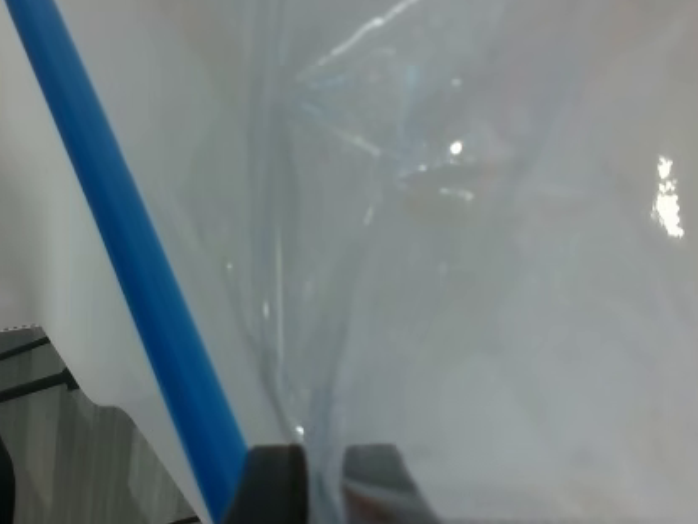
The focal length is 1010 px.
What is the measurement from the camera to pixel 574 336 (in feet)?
0.887

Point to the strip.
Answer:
(95,203)

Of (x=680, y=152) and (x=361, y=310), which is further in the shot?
(x=361, y=310)

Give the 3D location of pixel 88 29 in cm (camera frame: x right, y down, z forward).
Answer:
(-12.8, -11.4, 49.3)

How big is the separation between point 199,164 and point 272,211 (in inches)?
2.34

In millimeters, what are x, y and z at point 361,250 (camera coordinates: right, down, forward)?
(4, -4, 332)

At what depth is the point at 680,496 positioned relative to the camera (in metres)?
0.238

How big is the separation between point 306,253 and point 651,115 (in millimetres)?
142

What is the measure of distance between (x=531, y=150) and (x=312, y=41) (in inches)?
4.20

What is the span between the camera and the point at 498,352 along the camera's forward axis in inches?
11.40

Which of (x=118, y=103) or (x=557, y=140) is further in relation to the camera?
(x=118, y=103)

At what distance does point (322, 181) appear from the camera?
0.349 metres

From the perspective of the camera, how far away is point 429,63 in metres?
0.309

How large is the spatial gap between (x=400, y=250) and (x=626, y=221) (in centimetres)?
8.0

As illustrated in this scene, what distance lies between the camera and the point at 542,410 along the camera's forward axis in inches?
10.92

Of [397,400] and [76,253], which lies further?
[76,253]

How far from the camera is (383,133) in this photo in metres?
0.324

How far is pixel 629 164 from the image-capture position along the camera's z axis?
0.838 ft
